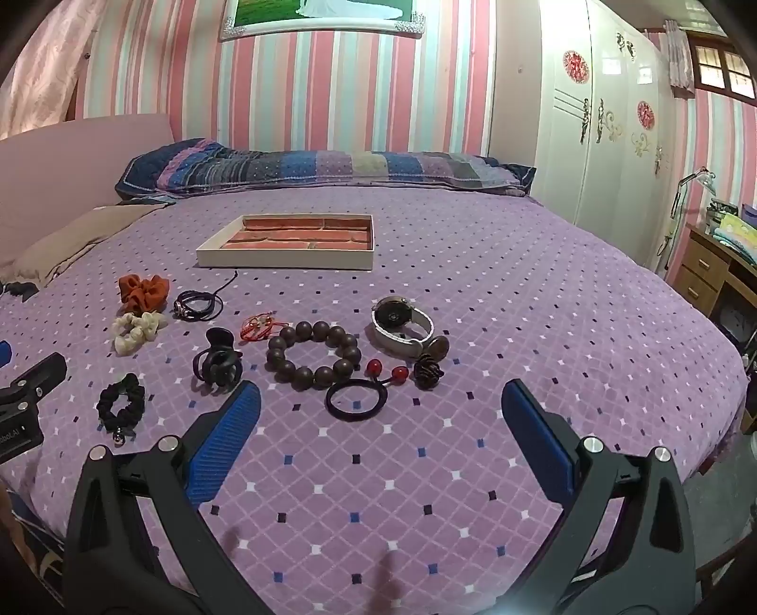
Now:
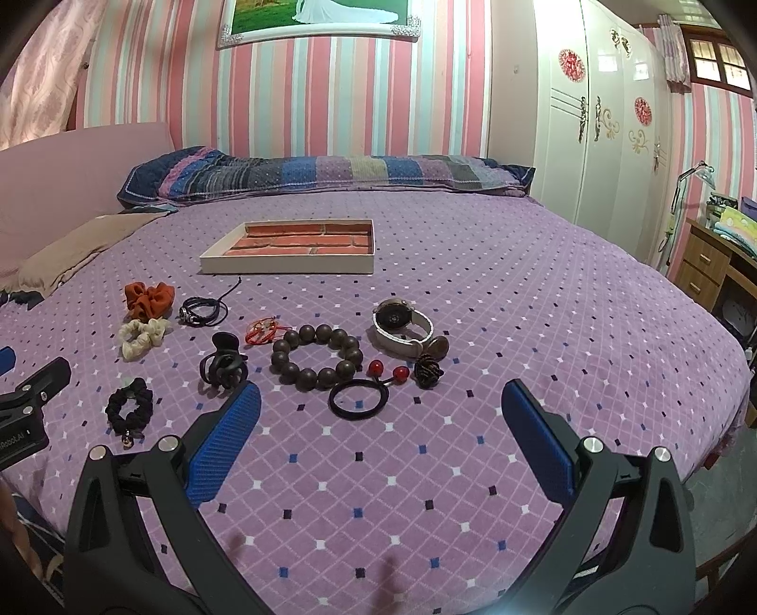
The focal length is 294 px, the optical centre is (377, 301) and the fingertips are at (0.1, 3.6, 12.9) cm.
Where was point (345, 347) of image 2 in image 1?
[343, 345]
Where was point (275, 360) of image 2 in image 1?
[271, 357]
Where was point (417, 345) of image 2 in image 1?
[416, 344]
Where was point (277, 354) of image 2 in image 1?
[273, 351]
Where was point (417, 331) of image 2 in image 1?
[417, 330]
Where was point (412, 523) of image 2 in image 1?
[411, 528]
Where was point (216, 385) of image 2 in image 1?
[210, 383]
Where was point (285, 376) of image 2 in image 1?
[281, 374]
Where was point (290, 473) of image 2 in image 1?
[285, 475]
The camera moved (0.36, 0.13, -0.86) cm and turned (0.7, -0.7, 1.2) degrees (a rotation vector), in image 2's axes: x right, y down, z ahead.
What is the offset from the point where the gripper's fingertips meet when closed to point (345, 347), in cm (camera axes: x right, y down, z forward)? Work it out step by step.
Match in image 1: (343, 345)
Lens distortion: small
With the camera's turn undone = (343, 345) rotated by (-0.7, 0.7, -1.2) degrees = (348, 349)
Shift in x = 348 − 345 = 3 px, too small to triangulate
Depth ≈ 31.1 cm
Right of the camera ≈ -3.5 cm
Down from the camera ≈ 5.0 cm
From the fingertips = (right, down, depth) − fingertips = (-3.5, 5.0, 31.1) − (0.1, 3.6, 12.9) = (-3.6, 1.4, 18.2) cm
Would the fingertips close on that exact spot? no
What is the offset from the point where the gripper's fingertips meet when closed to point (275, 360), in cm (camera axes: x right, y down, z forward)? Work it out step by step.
Match in image 1: (271, 357)
Lens distortion: small
With the camera's turn undone = (271, 357) rotated by (-0.7, 0.7, -1.2) degrees = (276, 363)
Shift in y = 363 − 360 = 3 px, too small to triangulate
Depth ≈ 28.6 cm
Right of the camera ≈ -10.5 cm
Down from the camera ≈ 6.1 cm
From the fingertips = (right, down, depth) − fingertips = (-10.5, 6.1, 28.6) − (0.1, 3.6, 12.9) = (-10.6, 2.5, 15.7) cm
Would the fingertips close on that exact spot? no
